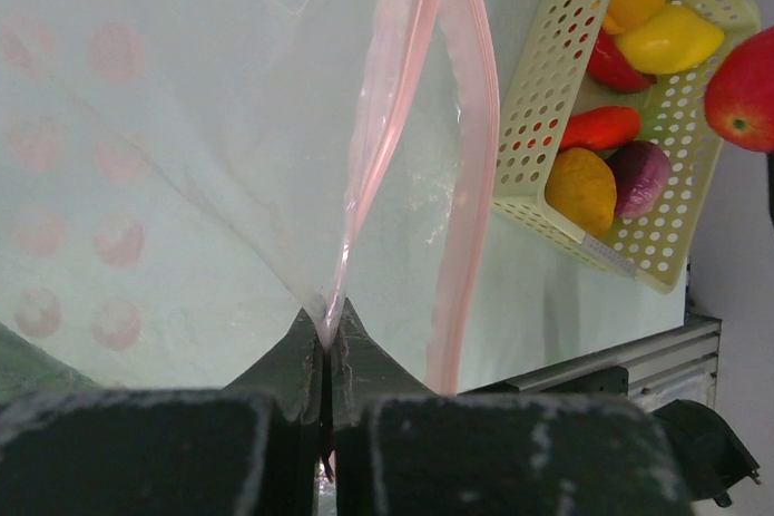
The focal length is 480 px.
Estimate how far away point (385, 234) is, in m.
0.39
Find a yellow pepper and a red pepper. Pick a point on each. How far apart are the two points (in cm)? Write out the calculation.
Yellow pepper: at (677, 39), depth ≈ 44.4 cm
Red pepper: at (601, 128), depth ≈ 43.7 cm
Gap across the image ≈ 11.5 cm
Depth gap = 44.4 − 43.7 = 0.7 cm
Total distance = √(gap across the image² + depth gap²) = √(11.5² + 0.7²) = 11.5 cm
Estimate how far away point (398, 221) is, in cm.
39.3
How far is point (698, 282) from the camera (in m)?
0.66
